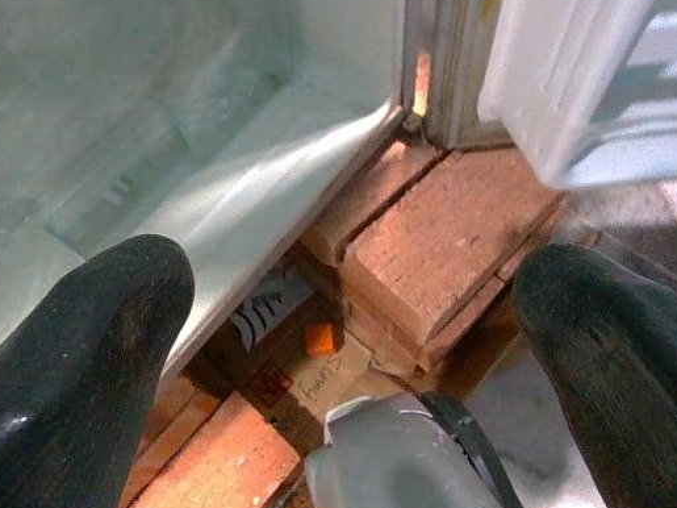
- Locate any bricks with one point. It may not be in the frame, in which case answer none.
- (447,234)
